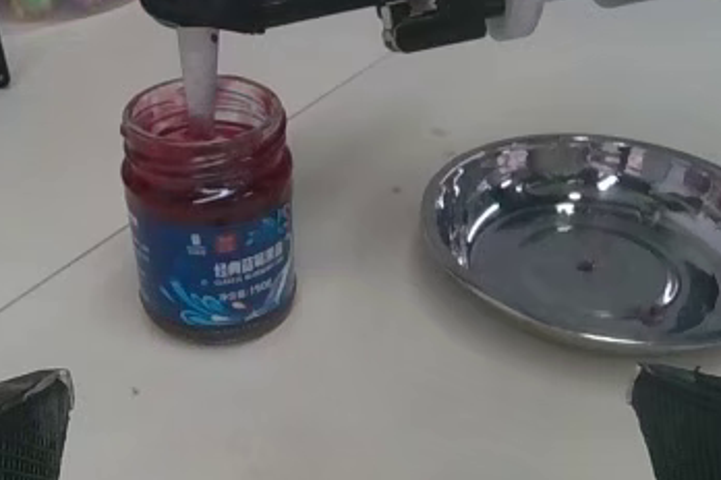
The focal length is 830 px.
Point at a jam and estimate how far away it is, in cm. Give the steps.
Location: (206, 193)
Opposite edges: (128, 212), (290, 206)
Apparent span = sqrt((290 - 128)^2 + (212 - 206)^2) = 162 px
Real span ≈ 5.2 cm
Distance = focal length * real span / apparent span = 830 * 5.2 / 162 = 26.6 cm
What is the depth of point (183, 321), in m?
0.29
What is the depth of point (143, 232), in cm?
27.0
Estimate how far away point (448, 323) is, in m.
0.30
